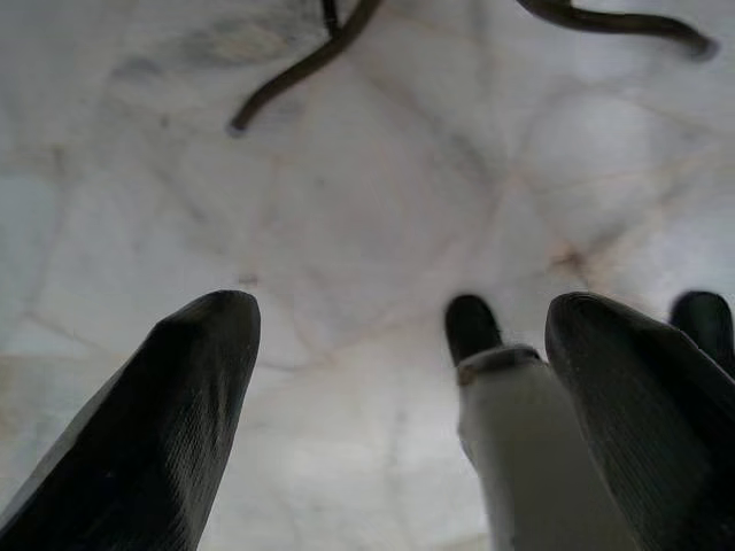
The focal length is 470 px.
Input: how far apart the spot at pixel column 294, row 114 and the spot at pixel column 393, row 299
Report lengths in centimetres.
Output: Around 30 cm, point to point.
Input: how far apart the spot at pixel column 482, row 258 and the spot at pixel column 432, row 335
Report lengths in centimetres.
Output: Around 12 cm, point to point.
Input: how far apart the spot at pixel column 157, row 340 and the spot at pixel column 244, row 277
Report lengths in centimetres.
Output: Around 63 cm, point to point.
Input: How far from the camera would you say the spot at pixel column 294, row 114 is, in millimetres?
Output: Looks like 661 mm.
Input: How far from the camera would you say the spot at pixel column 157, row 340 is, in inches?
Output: Around 3 in.
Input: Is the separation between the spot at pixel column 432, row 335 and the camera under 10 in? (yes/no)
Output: no
